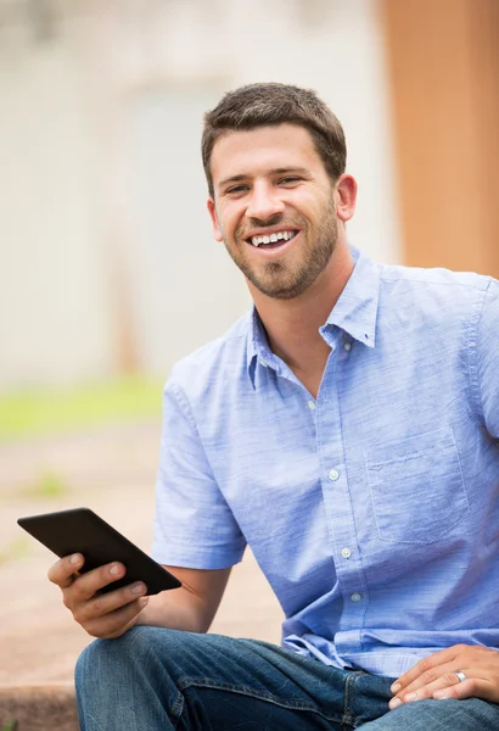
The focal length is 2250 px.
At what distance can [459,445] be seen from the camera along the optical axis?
4.54 metres

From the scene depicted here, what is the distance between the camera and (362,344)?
4.84 meters

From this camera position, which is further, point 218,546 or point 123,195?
point 123,195

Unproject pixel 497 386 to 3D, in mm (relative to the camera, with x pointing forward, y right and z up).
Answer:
(4437, 488, -42)

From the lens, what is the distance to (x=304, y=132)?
199 inches

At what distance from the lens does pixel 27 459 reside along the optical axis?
1585cm

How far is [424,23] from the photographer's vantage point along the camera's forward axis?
13156 mm

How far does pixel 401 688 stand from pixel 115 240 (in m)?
15.1

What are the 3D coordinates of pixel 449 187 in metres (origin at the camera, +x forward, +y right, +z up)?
(13.52, 1.20, 1.07)

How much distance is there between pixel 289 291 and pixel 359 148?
40.0 ft

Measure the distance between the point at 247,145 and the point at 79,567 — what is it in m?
1.08

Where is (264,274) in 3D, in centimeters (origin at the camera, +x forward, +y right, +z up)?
(487, 3, 20)

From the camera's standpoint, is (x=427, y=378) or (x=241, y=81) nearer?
(x=427, y=378)

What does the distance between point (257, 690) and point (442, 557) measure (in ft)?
1.63

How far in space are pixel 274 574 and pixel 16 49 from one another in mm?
14169

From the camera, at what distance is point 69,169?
1942cm

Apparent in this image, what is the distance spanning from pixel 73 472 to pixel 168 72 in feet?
16.9

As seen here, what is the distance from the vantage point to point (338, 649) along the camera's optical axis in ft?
15.8

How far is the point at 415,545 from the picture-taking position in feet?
15.1

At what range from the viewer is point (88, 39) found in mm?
18437

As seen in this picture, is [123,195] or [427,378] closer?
[427,378]
